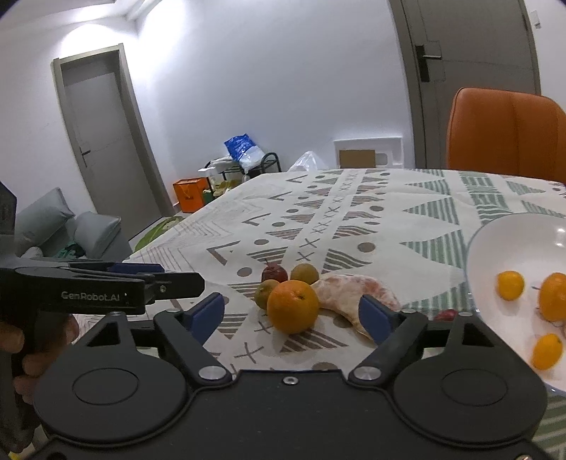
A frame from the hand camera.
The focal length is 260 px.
Let me know the depth of the white bowl located at (495, 234). A rough figure will do.

19 centimetres or so.

From where the camera sits, does the point at (490, 308) lie nearer than the point at (112, 253)?

Yes.

How far would I have to move to get from the white bowl located at (495, 234) to the point at (184, 154) in a straight line? A rough figure will do.

Looks like 270 centimetres.

